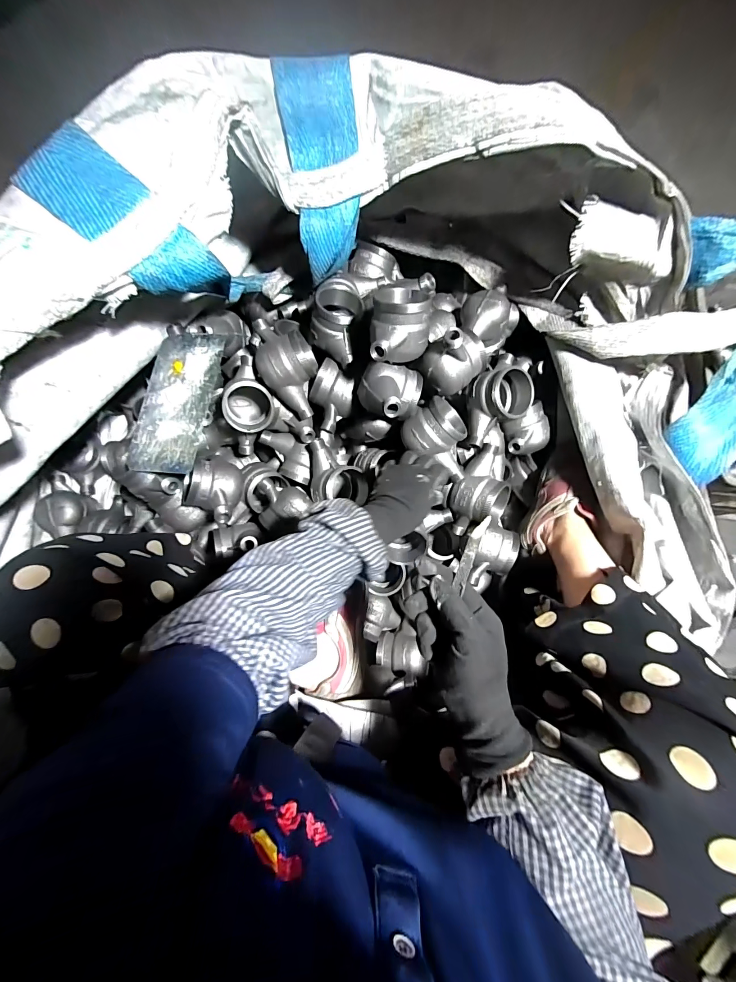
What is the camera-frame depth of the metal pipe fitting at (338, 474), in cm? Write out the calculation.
Edge pixels: (320, 438), (320, 502)
True size parallel to the image plane ≈ 11.1 cm
Apparent size = 502 − 438 = 64 px
Focal length ≈ 350 px
Distance from the camera = focal length × true size / apparent size = 350 × 11.1 / 64 = 60.7 cm
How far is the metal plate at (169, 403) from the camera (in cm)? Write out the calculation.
Edge pixels: (200, 333), (157, 473)
True size parallel to the image plane ≈ 23.1 cm
Apparent size = √((200 − 157)² + (473 − 333)²) = 146 px
Distance from the camera = focal length × true size / apparent size = 350 × 23.1 / 146 = 55.4 cm
